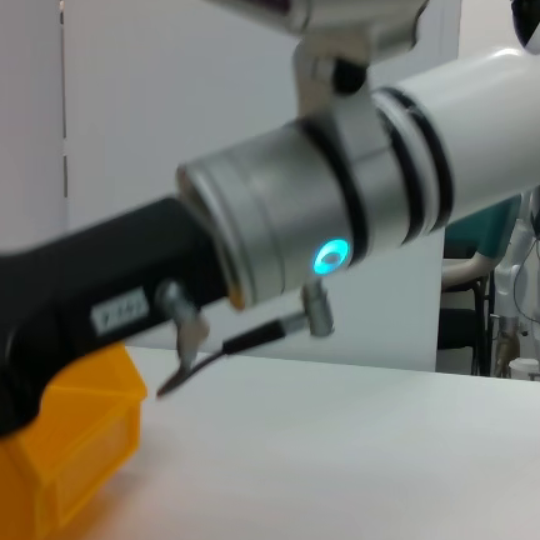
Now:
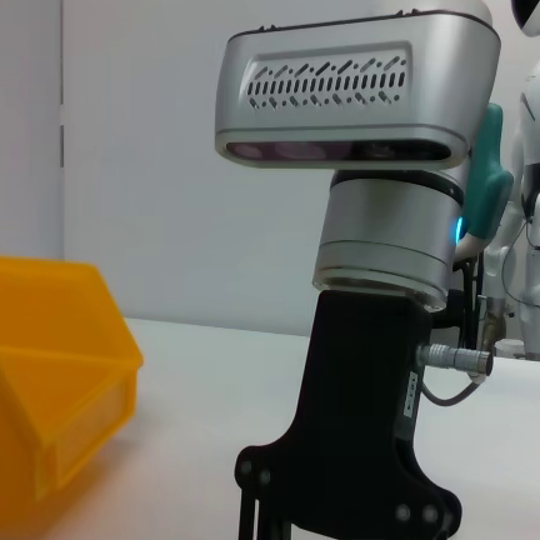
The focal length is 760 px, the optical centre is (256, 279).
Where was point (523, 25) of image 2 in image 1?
[525, 44]
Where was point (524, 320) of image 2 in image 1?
[538, 339]
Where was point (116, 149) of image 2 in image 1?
[120, 178]
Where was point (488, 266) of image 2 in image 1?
[499, 285]
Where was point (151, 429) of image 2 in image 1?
[157, 462]
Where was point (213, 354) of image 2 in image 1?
[220, 382]
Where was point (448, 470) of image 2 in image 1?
[462, 499]
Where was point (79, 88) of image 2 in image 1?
[81, 118]
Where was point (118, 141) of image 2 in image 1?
[121, 170]
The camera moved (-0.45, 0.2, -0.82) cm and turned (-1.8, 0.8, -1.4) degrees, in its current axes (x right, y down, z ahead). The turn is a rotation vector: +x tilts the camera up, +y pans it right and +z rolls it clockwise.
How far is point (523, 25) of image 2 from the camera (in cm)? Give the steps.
In image 1: (525, 44)
Lens distortion: small
Without the rotation = (525, 44) rotated by (1.8, -0.8, 1.4) degrees = (522, 25)
Parallax in x = 522 - 523 = -1 px, too small to triangulate
Estimated depth ≈ 199.6 cm
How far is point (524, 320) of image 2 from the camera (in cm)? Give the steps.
In image 1: (538, 339)
Lens distortion: small
Without the rotation = (538, 339) rotated by (1.8, -0.8, 1.4) degrees = (524, 321)
Parallax in y = 321 - 320 = 1 px, too small to triangulate
Estimated depth ≈ 198.0 cm
